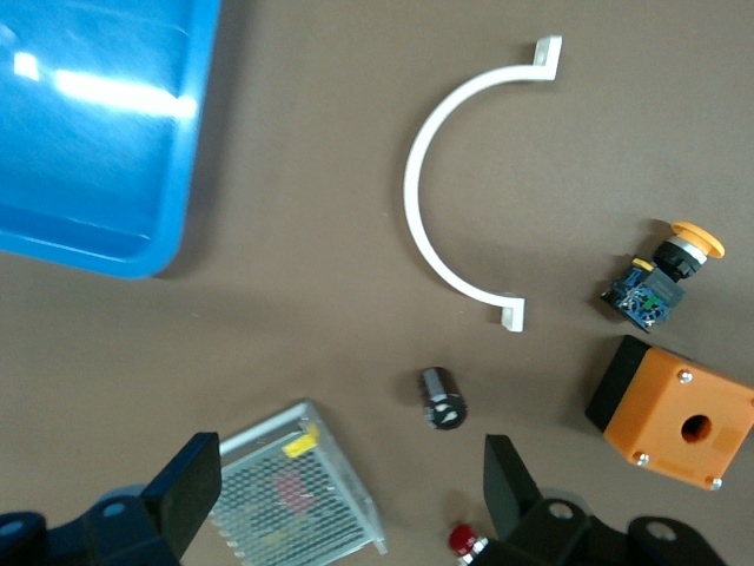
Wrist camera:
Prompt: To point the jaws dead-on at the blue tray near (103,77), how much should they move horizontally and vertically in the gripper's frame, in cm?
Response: 17.5 cm left; 19.0 cm up.

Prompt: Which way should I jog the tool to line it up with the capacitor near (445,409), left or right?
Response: Right.

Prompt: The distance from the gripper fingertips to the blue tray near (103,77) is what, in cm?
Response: About 30.1 cm.

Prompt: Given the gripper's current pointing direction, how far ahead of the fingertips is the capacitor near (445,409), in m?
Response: About 0.147 m.

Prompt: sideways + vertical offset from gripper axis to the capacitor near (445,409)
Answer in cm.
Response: 5.5 cm right; 3.4 cm down.

